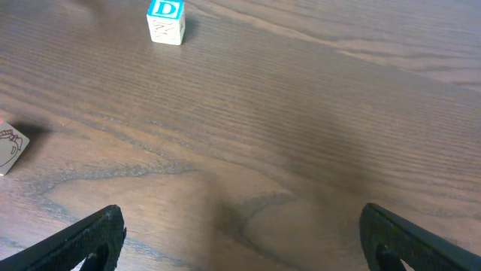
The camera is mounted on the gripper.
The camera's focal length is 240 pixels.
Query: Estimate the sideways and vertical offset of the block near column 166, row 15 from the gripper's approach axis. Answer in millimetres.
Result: Left by 67 millimetres / up by 78 millimetres
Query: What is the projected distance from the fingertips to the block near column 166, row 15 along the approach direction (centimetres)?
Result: ~17.6 centimetres
